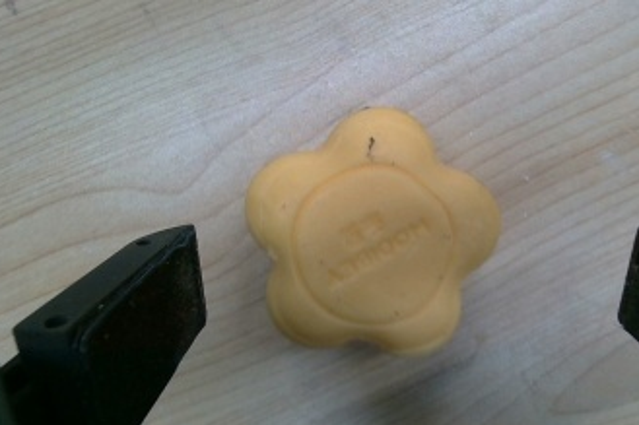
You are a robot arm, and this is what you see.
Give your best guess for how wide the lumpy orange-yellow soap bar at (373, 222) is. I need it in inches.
2.3 inches.
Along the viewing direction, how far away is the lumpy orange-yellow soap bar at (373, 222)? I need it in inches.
3.9 inches.
